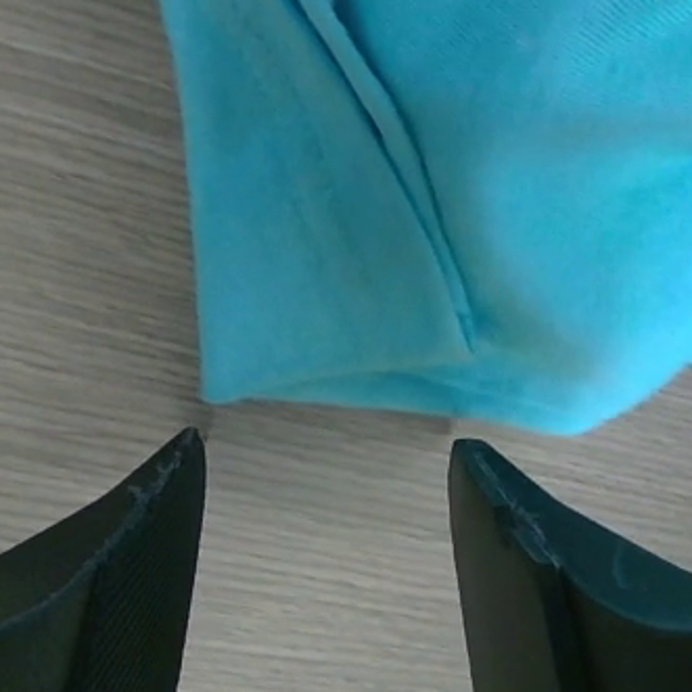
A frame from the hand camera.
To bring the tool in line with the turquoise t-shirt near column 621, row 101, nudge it right.
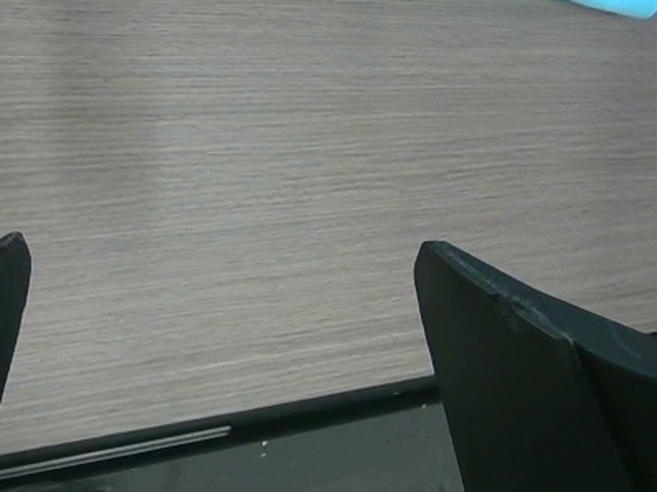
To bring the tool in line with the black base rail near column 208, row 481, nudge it left.
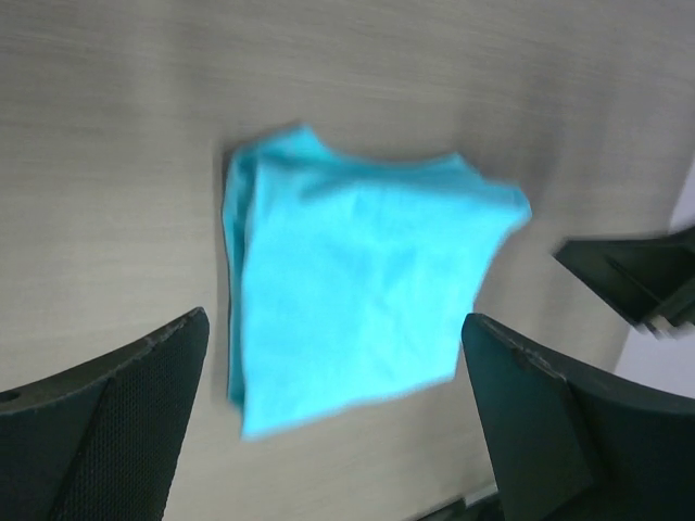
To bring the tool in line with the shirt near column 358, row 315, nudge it right.
